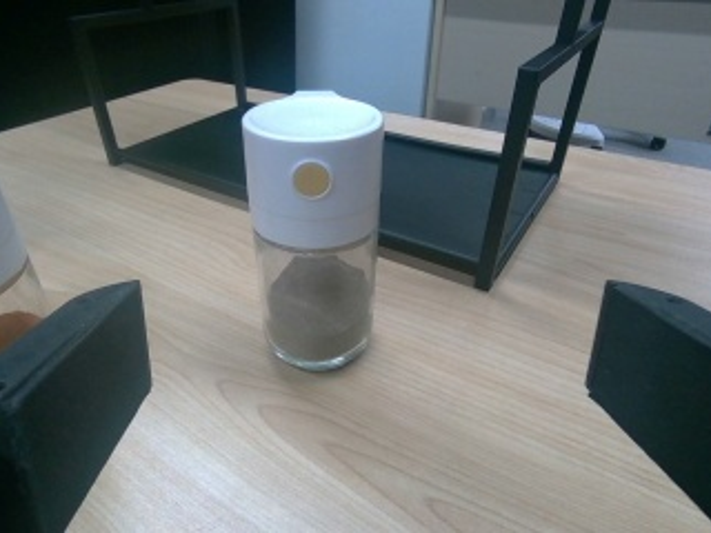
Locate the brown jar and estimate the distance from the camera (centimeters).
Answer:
(316, 227), 22.0 centimeters

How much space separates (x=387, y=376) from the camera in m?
0.28

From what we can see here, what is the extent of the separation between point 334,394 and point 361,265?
0.241 ft

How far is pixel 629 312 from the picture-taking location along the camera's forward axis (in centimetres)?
8.9

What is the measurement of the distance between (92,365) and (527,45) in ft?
5.72

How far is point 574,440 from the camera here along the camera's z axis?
0.801 ft

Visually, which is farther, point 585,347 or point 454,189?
point 454,189

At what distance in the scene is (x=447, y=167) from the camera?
1.683 feet

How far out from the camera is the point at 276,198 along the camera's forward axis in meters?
0.22

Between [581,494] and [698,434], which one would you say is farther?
[581,494]

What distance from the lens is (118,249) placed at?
1.248 feet

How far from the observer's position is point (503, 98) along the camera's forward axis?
1666 mm

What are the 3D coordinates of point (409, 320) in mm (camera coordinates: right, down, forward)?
(35, 36, 319)

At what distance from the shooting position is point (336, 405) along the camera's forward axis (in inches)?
10.13

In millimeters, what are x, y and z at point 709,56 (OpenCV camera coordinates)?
(943, -561, 1344)

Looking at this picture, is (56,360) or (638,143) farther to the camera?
(638,143)

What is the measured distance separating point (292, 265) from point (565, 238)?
10.74 inches

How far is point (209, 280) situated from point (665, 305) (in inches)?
12.12
